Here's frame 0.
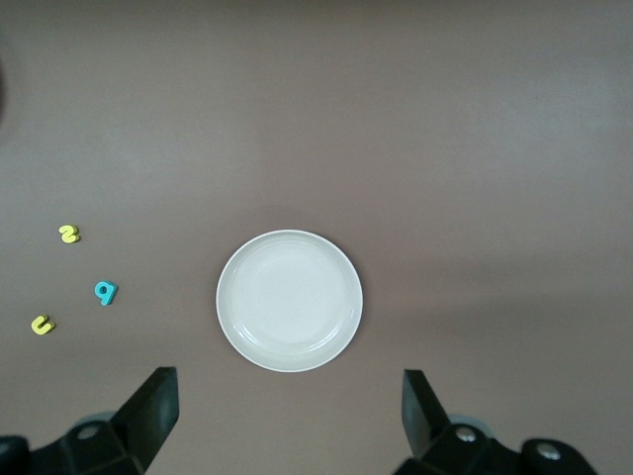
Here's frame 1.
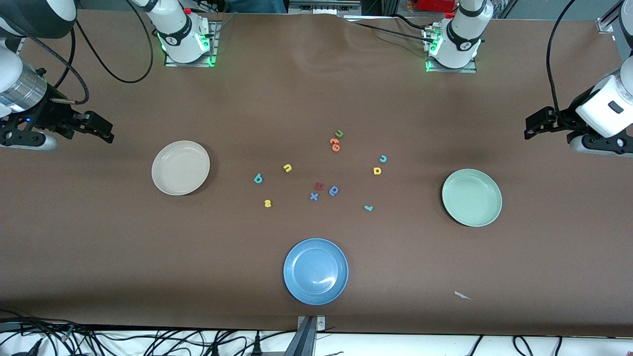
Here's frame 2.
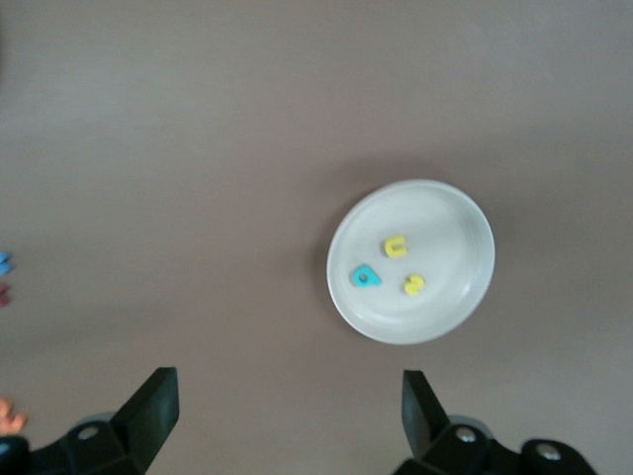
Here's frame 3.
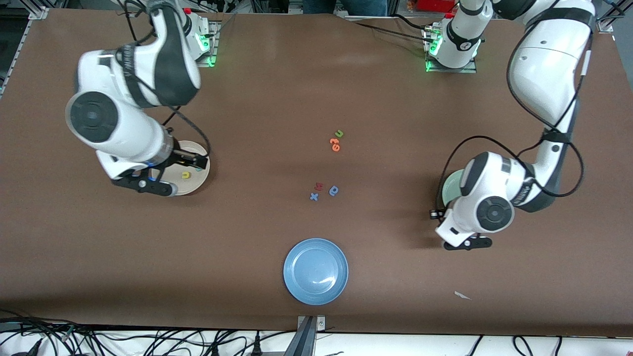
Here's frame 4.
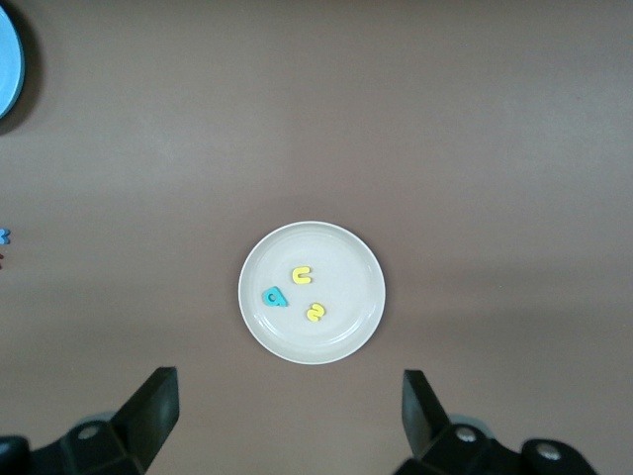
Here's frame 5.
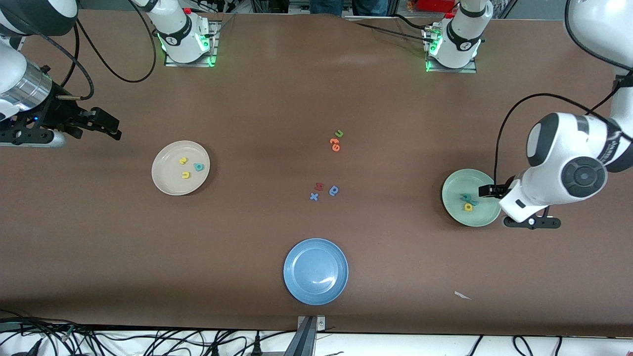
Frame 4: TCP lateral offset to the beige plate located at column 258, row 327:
71 mm left.
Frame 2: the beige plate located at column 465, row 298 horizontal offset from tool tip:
194 mm right.
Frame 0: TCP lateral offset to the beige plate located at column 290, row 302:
26 mm left.
